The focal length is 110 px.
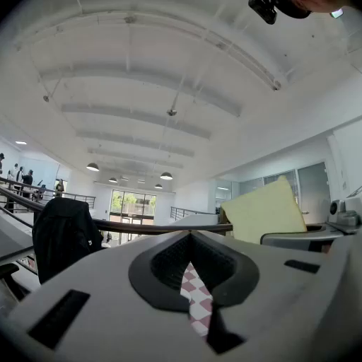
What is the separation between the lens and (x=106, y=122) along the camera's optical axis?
9.987ft

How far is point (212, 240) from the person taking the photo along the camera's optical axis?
0.265 ft

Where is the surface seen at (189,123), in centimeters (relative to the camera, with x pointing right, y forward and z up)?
(26.1, 311.7, 182.9)

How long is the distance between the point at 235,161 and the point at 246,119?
1157 mm

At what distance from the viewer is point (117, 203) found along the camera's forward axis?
5.93 m

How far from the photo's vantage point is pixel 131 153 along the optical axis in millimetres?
4759

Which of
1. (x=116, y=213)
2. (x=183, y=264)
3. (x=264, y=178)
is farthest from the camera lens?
(x=116, y=213)

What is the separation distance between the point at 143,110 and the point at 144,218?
557.9cm

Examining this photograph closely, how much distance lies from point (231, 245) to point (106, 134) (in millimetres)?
5097

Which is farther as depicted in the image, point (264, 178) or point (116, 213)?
point (116, 213)

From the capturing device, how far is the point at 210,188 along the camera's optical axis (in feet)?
12.30

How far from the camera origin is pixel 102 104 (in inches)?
95.07

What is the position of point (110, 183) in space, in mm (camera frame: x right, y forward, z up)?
(-4313, 5894, -200)

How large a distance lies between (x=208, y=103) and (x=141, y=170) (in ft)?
17.04

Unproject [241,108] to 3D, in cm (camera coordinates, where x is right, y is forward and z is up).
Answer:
(151.8, 215.7, 186.8)

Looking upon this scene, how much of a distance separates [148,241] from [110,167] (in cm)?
705.9

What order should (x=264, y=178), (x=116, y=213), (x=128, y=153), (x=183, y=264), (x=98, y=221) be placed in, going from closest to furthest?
(x=183, y=264)
(x=98, y=221)
(x=264, y=178)
(x=128, y=153)
(x=116, y=213)

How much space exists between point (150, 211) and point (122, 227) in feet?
19.15

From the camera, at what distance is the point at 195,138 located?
3.70 metres

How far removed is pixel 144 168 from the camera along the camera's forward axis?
583.7 cm

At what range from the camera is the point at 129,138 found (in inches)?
155.22

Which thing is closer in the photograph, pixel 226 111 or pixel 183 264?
pixel 183 264

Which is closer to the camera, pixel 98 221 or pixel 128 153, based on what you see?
pixel 98 221
